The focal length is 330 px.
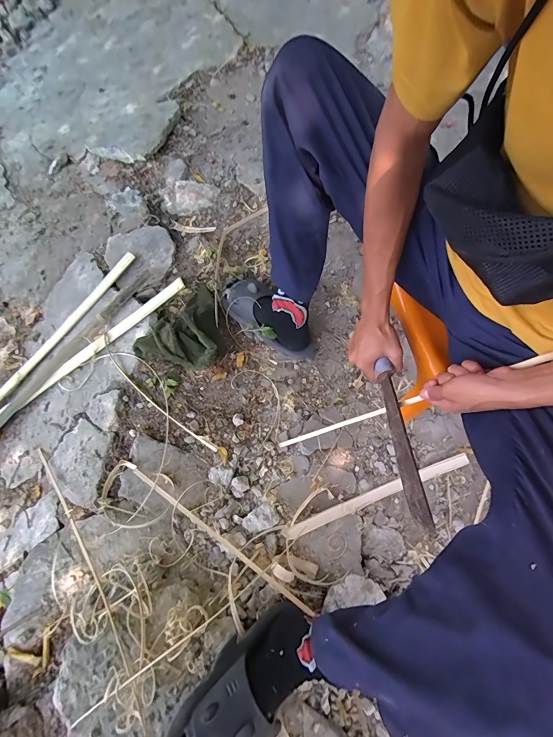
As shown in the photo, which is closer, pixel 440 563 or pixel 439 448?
pixel 440 563

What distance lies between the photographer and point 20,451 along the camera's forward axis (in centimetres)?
84.0

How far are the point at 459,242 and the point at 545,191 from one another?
2.91 inches

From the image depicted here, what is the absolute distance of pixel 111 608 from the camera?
56.9 cm

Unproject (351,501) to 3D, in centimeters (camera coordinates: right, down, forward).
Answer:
(16.2, 28.8, 71.1)

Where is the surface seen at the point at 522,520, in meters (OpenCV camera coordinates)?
(0.253, 0.157, 0.339)

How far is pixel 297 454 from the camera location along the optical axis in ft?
2.44

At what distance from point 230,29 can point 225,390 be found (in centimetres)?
149.8

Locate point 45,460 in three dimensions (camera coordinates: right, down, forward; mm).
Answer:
(-562, 226, 803)

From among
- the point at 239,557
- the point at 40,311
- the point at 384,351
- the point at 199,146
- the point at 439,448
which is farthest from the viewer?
the point at 199,146

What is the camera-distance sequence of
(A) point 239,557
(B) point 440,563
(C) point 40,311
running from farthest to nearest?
(C) point 40,311 > (A) point 239,557 > (B) point 440,563

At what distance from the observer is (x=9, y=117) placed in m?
1.33

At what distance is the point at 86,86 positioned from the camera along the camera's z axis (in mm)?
1353

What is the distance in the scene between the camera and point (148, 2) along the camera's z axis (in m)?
1.46

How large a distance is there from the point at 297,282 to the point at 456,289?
30.6 centimetres

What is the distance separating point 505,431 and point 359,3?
1735 mm

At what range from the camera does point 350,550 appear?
2.308ft

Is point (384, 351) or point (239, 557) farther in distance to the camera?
point (239, 557)

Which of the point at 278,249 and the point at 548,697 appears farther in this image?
the point at 278,249

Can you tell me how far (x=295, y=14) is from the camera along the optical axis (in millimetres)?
1315

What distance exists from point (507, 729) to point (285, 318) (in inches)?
25.62

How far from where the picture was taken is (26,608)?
0.62 meters

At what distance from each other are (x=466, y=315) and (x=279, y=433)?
0.45m
